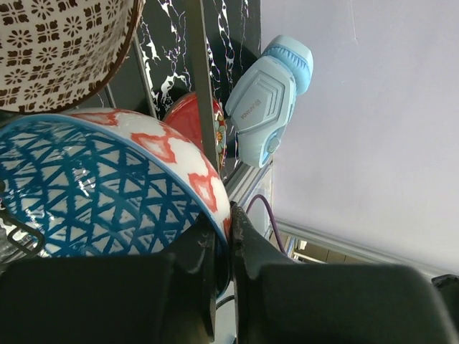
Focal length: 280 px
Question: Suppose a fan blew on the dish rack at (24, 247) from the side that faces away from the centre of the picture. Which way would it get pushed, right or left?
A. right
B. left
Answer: A. right

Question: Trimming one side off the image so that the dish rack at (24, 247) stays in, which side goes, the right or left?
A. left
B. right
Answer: B. right

